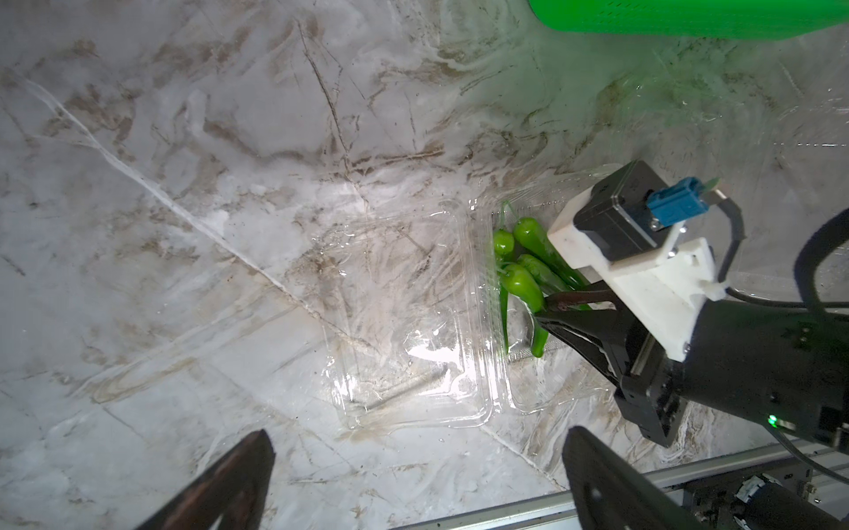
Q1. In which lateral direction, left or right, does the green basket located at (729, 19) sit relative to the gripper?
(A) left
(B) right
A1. B

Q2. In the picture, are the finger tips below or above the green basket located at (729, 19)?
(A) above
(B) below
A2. B

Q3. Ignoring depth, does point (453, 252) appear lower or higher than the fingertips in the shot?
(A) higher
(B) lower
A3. A

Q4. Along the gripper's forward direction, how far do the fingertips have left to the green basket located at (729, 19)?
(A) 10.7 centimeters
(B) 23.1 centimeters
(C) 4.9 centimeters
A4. B

